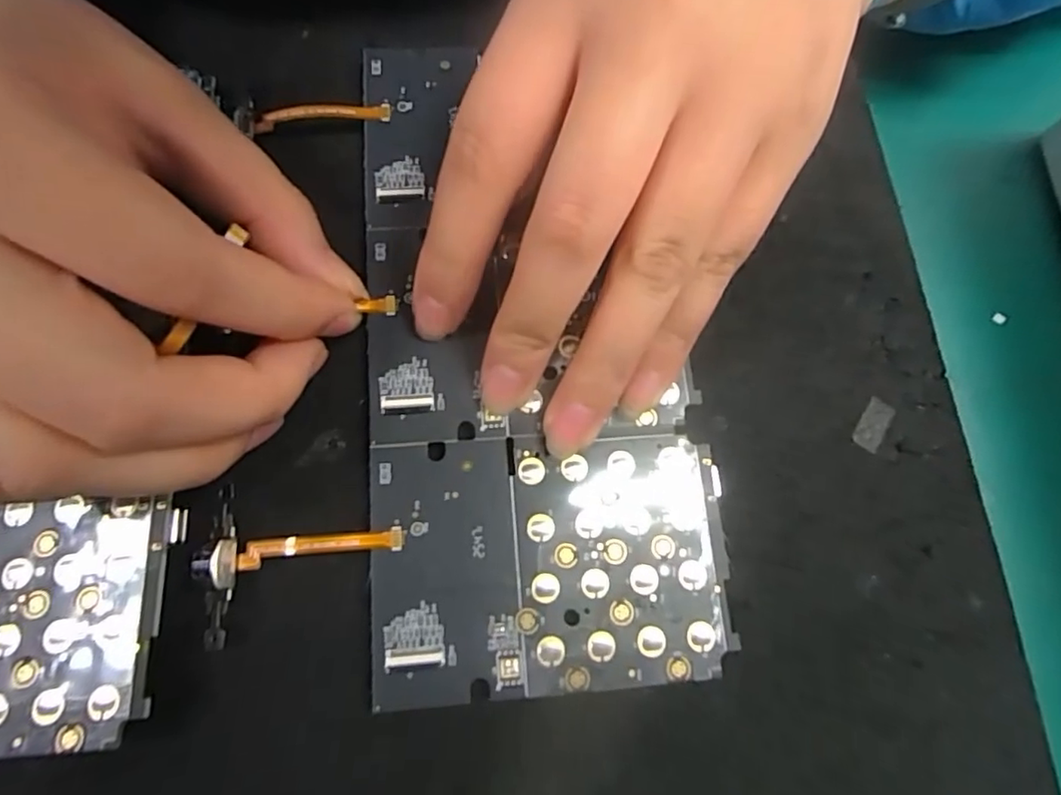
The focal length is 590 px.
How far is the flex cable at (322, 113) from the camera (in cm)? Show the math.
Edge pixels: (253, 122), (391, 108)
True span ~ 3.7 cm
Span in the image = sqrt((391 - 253)**2 + (122 - 108)**2) = 139 px
Depth = focal length * true span / span in the image = 590 * 3.7 / 139 = 15.7 cm
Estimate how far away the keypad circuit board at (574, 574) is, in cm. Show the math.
Edge pixels: (371, 574), (727, 574)
True span ~ 8.0 cm
Span in the image = 727 - 371 = 356 px
Depth = focal length * true span / span in the image = 590 * 8.0 / 356 = 13.3 cm
